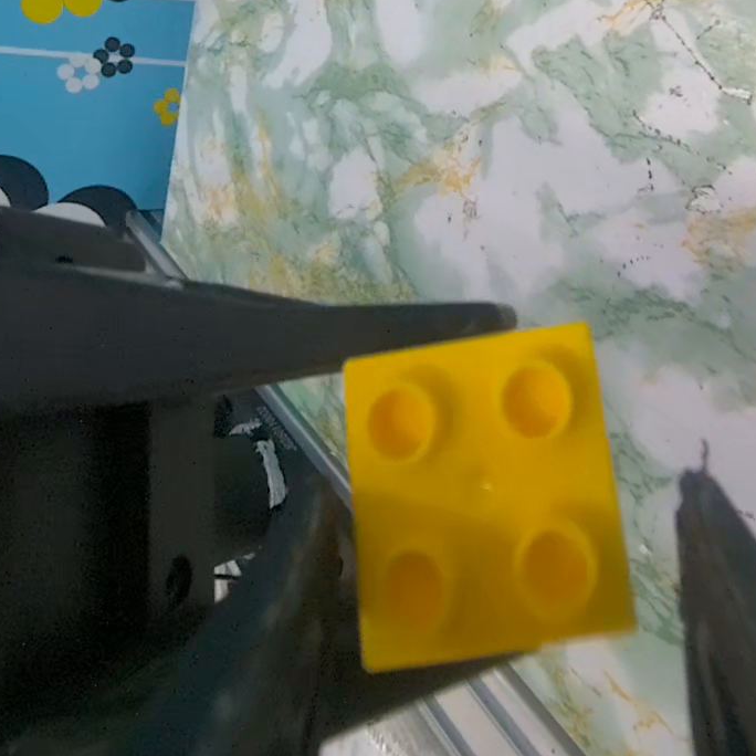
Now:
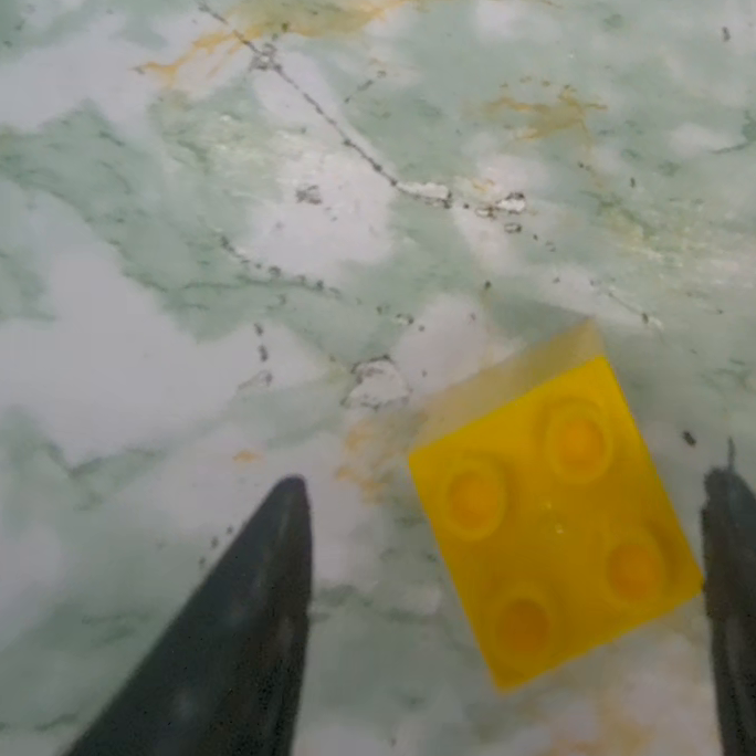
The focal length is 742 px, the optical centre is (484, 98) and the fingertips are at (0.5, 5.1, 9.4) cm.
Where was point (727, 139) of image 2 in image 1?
out of view
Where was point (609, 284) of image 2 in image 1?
out of view
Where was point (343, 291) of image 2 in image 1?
[690, 146]
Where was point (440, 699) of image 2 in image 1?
[726, 374]
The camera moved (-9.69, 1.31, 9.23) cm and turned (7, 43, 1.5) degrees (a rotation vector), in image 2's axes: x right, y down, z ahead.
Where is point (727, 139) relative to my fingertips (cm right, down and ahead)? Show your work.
Same point in image 1: out of view, so can't triangulate
Depth ≈ 14.7 cm
Right of the camera = (x - centre x) × depth / focal length = (727 - 484) × 14.7 / 742 = 4.8 cm
Down from the camera = (y - centre y) × depth / focal length = (139 - 98) × 14.7 / 742 = 0.8 cm
Offset = (right, down, depth) - fingertips = (4.8, 0.8, 14.7) - (0.5, 5.1, 9.4) = (4.3, -4.3, 5.3) cm
Between the fingers? no
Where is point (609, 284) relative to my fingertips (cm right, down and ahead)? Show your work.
Same point in image 1: out of view, so can't triangulate
Depth ≈ 14.4 cm
Right of the camera ≈ 2.4 cm
Down from the camera ≈ 3.4 cm
Offset = (right, down, depth) - fingertips = (2.4, 3.4, 14.4) - (0.5, 5.1, 9.4) = (1.9, -1.7, 5.0) cm
Between the fingers? no
